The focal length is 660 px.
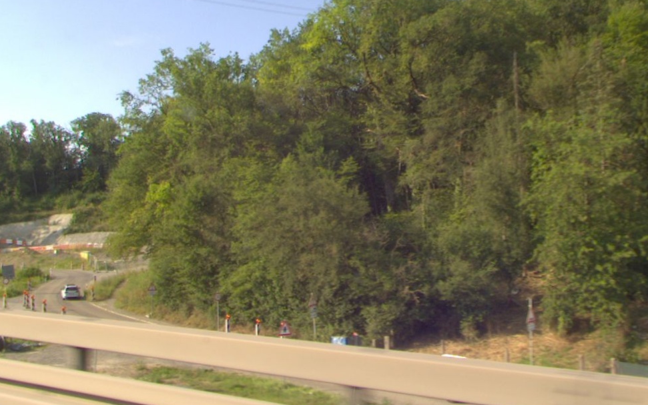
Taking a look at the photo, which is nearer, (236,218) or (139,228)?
(236,218)

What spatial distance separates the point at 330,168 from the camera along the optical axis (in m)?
51.3

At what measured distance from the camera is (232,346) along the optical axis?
42084 mm

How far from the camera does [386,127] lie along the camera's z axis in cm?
5840

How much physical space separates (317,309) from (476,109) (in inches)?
780

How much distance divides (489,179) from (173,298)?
95.9 feet

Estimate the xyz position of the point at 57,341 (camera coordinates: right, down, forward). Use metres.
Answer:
(-17.79, 8.89, 43.82)

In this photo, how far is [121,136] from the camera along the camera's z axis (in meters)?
67.5

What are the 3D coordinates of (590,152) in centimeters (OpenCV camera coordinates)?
(1394, -252, 3414)

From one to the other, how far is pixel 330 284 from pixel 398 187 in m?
19.7

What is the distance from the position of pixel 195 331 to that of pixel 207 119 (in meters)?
19.4

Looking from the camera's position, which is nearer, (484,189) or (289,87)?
(484,189)

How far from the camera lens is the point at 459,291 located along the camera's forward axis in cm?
3732

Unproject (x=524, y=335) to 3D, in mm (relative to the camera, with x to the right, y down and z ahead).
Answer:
(11235, 7182, 36576)

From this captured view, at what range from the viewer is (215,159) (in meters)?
55.0

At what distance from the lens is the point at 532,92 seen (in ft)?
145

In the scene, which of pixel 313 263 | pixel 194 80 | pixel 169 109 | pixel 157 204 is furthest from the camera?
pixel 157 204

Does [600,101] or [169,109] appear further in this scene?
[169,109]

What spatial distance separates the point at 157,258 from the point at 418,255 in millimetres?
32674

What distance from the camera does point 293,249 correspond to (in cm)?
4272

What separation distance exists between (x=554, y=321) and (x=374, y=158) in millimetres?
30053

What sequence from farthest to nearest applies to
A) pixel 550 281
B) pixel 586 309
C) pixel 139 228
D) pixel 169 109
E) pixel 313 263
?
pixel 139 228 → pixel 169 109 → pixel 313 263 → pixel 586 309 → pixel 550 281

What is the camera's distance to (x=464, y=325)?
37044mm
